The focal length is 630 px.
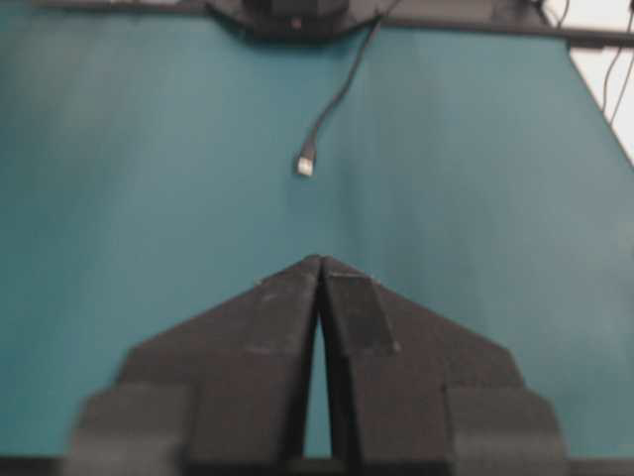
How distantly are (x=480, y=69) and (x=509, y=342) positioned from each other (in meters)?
0.330

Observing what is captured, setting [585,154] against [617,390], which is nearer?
[617,390]

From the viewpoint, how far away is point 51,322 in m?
0.409

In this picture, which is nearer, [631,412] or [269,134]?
[631,412]

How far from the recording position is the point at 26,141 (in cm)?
52.6

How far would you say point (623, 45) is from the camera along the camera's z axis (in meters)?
0.695

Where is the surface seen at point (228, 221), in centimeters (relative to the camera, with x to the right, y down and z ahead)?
(-5.8, -1.0, 47.8)

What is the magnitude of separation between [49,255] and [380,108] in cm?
31.7

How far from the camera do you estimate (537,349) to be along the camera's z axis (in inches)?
16.38

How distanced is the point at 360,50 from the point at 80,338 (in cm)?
40.3

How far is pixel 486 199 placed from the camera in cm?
51.2

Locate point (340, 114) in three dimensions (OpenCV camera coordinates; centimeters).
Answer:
(3.2, -10.9, 57.7)

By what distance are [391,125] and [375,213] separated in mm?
115

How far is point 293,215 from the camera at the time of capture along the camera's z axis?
0.487 metres

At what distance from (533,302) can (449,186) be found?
12.4 cm

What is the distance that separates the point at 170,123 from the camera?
553mm

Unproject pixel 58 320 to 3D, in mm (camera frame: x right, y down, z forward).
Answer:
(-161, 56, 410)

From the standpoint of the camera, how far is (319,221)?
19.06 inches

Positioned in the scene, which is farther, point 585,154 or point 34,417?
point 585,154

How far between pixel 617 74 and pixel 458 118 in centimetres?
20.6

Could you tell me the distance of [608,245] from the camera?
1.586ft
